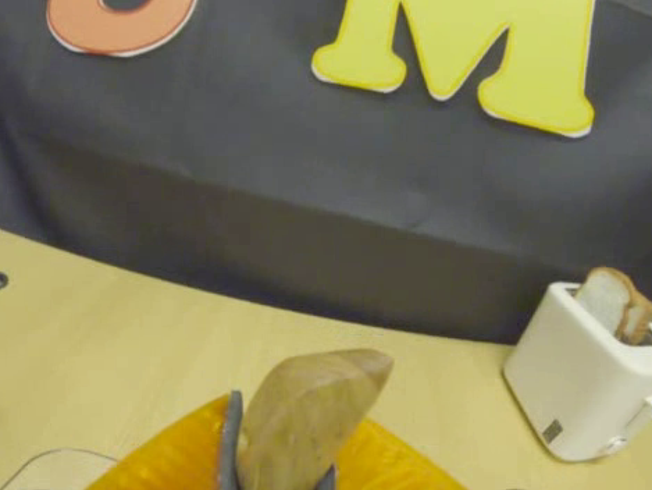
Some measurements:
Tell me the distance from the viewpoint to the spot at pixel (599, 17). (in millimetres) 450 millimetres
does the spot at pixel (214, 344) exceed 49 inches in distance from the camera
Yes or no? No
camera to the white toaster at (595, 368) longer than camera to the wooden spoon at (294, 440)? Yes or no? Yes
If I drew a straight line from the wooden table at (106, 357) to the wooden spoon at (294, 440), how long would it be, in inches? 16.9 inches
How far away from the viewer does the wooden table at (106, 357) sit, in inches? 17.5 inches
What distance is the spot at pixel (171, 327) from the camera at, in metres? 0.533 metres
